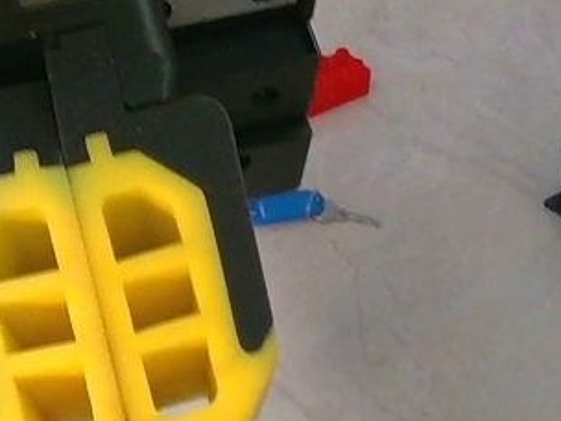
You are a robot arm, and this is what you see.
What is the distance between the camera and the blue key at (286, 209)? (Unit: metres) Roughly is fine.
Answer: 0.43 metres
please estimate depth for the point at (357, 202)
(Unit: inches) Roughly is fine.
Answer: 17 inches
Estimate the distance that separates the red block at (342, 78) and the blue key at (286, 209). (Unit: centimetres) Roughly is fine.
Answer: 12 centimetres
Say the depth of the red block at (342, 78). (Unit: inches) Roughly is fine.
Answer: 20 inches
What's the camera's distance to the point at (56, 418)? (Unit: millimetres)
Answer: 109 millimetres
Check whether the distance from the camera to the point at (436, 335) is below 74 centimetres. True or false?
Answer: True
